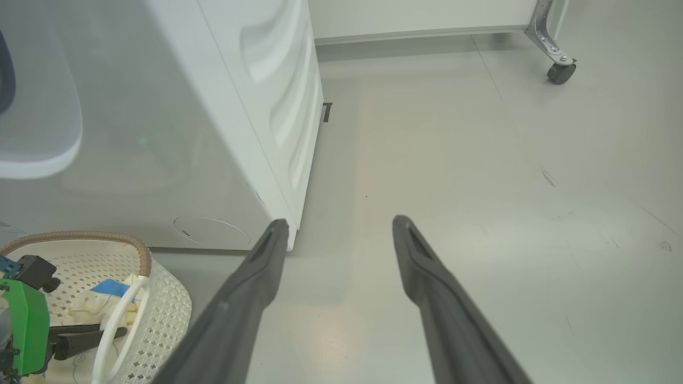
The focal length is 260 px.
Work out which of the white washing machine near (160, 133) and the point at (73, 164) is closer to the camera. white washing machine near (160, 133)
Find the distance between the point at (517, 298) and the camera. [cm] 37
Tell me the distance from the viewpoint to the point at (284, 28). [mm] 372
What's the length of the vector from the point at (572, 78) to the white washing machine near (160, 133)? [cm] 91
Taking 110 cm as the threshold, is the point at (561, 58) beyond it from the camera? No
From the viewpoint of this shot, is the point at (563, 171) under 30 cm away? No
